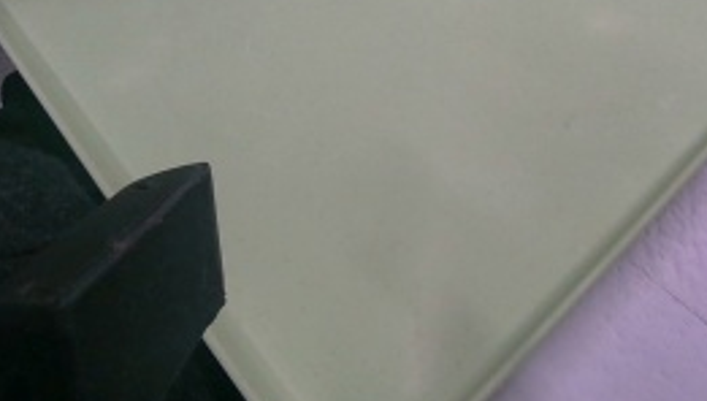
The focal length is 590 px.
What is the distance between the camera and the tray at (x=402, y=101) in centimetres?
22.9 centimeters

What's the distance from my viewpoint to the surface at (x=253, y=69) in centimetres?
25.6 centimeters

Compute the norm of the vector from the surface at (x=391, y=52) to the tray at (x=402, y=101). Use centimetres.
2.6 centimeters

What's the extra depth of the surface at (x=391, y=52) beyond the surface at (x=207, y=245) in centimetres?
15.0 centimeters

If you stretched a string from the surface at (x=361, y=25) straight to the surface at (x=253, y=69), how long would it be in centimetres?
5.0 centimeters

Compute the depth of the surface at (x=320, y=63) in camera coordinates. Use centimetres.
24.8 centimeters

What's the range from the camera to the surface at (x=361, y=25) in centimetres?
25.4 centimeters

